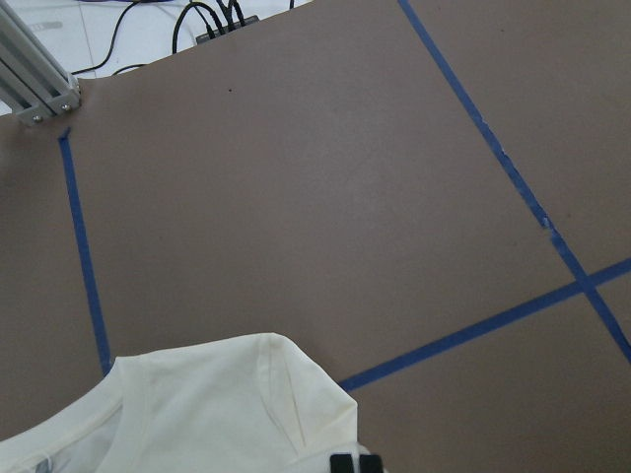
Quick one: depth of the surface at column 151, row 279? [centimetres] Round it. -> 41
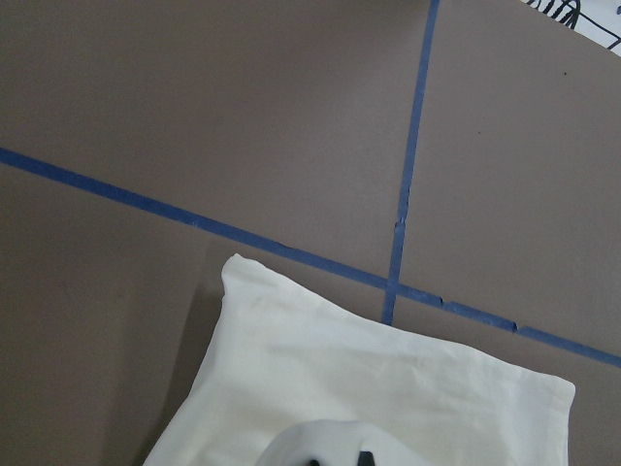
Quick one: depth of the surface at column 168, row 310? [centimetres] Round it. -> 29
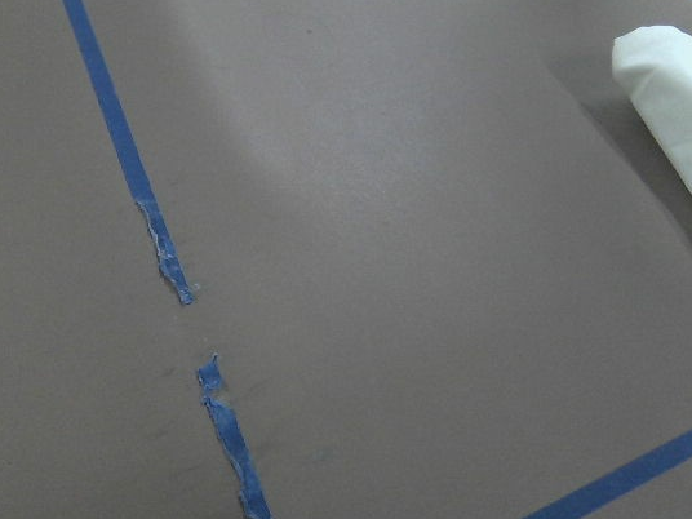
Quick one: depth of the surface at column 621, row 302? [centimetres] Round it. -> 30
